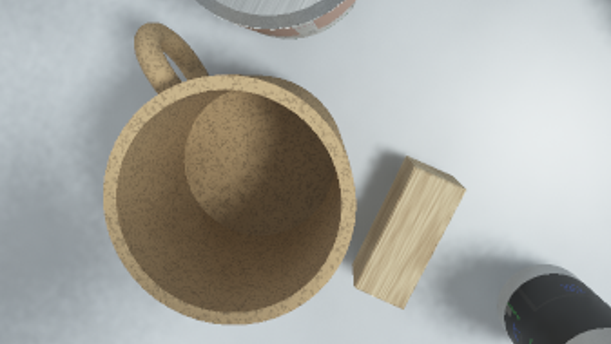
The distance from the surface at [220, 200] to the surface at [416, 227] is 100 mm.
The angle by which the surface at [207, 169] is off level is 0°.
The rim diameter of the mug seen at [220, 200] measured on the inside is 80 mm.
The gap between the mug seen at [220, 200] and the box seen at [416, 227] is 21 mm.
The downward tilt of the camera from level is 80°.
